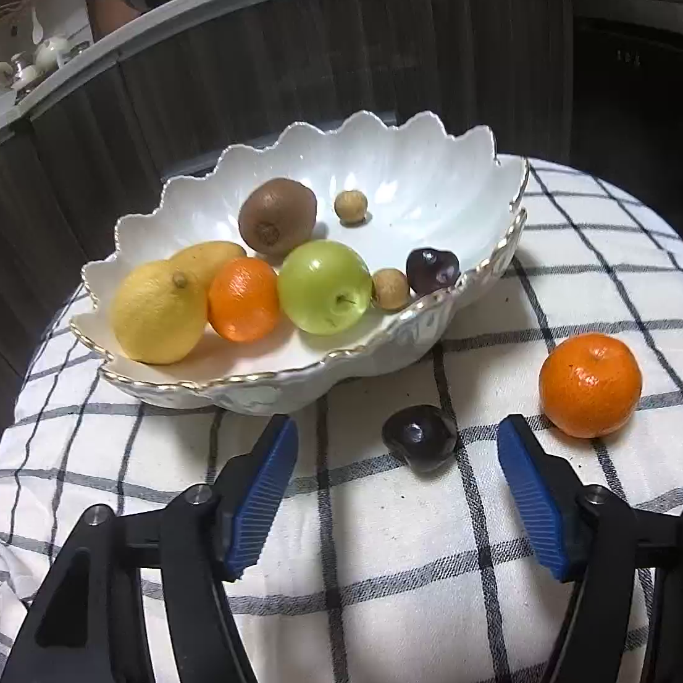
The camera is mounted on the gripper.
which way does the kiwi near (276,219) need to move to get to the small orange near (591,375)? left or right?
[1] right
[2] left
[1]
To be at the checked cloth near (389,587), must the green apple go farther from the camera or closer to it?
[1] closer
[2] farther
[1]
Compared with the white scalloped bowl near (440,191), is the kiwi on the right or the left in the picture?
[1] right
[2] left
[2]
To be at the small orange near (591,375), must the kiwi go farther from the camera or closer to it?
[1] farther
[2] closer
[2]
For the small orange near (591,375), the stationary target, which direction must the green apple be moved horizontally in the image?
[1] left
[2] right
[2]
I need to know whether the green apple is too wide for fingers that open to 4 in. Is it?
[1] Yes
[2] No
[2]
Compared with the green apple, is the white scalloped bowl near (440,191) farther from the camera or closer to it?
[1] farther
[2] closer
[1]
